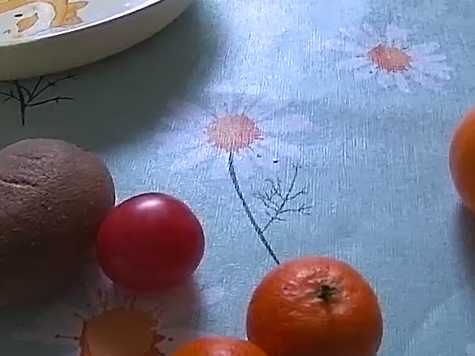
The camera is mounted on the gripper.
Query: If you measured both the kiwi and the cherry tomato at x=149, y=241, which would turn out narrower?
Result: The cherry tomato.
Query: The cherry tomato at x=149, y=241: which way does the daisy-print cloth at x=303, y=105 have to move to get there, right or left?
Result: Left.
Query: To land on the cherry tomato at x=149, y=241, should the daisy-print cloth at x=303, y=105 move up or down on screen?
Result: Down.
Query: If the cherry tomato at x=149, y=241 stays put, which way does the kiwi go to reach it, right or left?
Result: Right.
